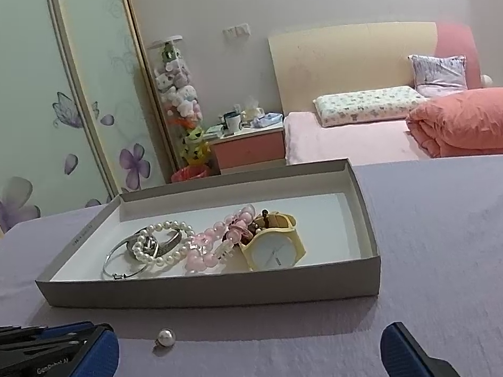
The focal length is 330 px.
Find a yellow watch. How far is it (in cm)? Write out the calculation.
Location: (276, 246)
Edges: (241, 251), (298, 233)
Span in pixels = √((298 - 241)² + (251 - 233)²) = 60 px
True span ≈ 4.6 cm
Distance = focal length · true span / span in pixels = 330 · 4.6 / 60 = 25.3 cm
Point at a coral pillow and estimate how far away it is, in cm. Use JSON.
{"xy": [500, 116], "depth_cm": 86.6}
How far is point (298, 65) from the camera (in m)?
1.940
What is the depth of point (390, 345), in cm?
10.4
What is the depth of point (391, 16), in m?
1.708
